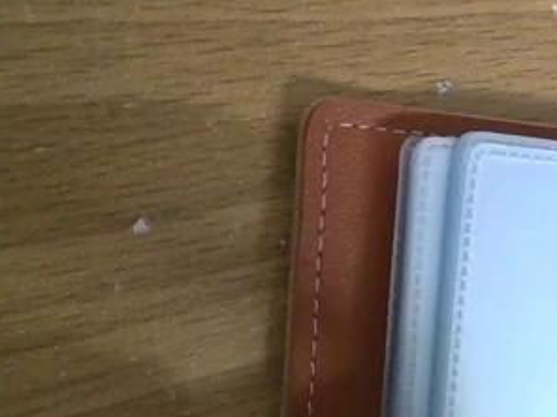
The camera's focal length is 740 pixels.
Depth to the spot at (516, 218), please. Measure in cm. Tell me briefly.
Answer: The depth at the spot at (516, 218) is 10.6cm.
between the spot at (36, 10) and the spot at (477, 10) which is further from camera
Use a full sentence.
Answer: Comparing the spot at (477, 10) and the spot at (36, 10), the more distant object is the spot at (477, 10).
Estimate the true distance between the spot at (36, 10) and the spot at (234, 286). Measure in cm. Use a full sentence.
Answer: As the crow flies, the spot at (36, 10) to the spot at (234, 286) is 4.4cm.
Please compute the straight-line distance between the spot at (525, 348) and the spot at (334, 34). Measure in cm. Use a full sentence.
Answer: The estimated distance from the spot at (334, 34) to the spot at (525, 348) is 5.5cm.
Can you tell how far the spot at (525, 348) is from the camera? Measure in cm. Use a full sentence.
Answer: The estimated depth of the spot at (525, 348) from the camera is 10.8cm.
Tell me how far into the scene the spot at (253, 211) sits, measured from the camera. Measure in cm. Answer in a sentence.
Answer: The distance between the camera and the spot at (253, 211) comes out to 10.5cm.
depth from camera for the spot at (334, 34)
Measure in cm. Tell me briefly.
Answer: The depth of the spot at (334, 34) is 10.8cm.
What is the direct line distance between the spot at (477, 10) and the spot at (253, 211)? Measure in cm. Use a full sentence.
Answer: The spot at (477, 10) and the spot at (253, 211) sit about 4.9cm from each other.
